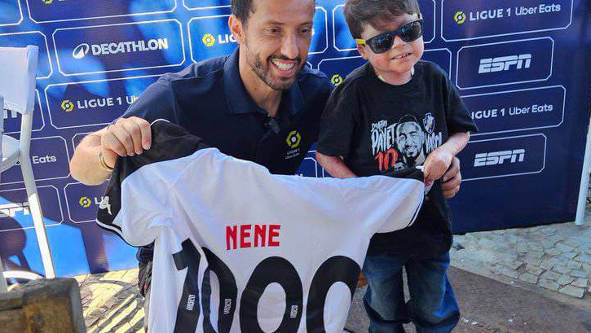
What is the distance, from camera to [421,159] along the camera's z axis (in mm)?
2054

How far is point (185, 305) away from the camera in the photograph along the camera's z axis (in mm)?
1568

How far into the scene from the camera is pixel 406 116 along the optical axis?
2.07 m

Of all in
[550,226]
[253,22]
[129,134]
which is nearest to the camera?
[129,134]

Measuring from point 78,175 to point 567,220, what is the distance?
316 cm

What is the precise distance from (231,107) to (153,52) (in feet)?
4.27

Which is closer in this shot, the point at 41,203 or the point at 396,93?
the point at 396,93

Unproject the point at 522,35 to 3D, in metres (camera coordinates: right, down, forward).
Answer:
(1.30, -0.76, 3.48)

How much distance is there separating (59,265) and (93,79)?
1.16 meters

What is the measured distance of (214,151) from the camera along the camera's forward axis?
164cm

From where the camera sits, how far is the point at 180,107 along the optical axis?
217cm

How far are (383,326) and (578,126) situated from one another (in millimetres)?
2145

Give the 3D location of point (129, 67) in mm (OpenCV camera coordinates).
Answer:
(-917, -548, 3267)

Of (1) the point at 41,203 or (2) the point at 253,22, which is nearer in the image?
(2) the point at 253,22

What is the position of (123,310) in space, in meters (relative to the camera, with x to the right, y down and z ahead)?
(-0.92, 0.77, 3.23)

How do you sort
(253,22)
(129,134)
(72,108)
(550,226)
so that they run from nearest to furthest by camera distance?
(129,134)
(253,22)
(72,108)
(550,226)

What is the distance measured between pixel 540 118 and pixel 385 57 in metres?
2.08

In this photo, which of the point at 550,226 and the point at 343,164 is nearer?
the point at 343,164

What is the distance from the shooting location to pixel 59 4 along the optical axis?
311 centimetres

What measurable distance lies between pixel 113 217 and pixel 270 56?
2.50 ft

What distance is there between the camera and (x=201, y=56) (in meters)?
3.33

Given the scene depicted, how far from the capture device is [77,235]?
3.53 meters

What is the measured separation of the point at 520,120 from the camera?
366 cm
